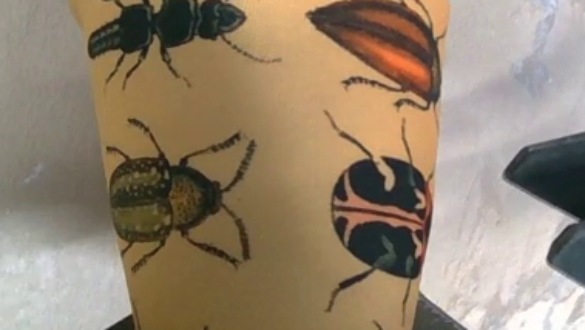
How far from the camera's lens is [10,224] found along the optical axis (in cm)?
17.2

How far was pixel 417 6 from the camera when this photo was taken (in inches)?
3.40

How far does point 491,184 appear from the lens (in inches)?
12.18

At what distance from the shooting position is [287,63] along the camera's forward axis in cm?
7.8

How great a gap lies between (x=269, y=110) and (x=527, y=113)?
267 mm

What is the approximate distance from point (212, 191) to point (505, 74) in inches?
9.78

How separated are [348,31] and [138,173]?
3.1 centimetres

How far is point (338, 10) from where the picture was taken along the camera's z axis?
7.9 centimetres

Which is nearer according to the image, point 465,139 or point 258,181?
point 258,181

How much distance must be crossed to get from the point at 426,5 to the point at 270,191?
0.111 ft

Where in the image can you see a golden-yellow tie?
(267, 187)

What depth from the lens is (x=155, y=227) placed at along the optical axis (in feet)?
0.27

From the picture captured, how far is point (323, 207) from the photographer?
0.259 ft

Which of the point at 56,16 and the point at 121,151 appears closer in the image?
the point at 121,151

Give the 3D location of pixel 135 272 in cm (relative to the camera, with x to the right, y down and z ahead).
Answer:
(-2.0, 1.4, 8.6)

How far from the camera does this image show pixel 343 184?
8.0cm

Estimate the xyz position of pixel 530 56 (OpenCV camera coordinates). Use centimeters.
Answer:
(11.4, -5.2, 30.8)
